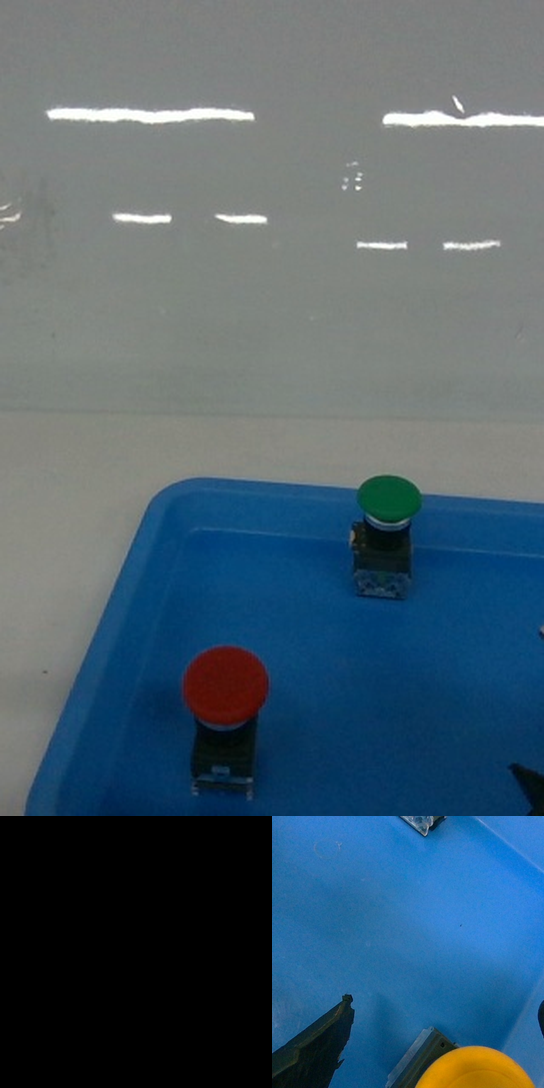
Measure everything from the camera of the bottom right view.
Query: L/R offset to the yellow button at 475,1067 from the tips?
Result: 0.007 m to the right
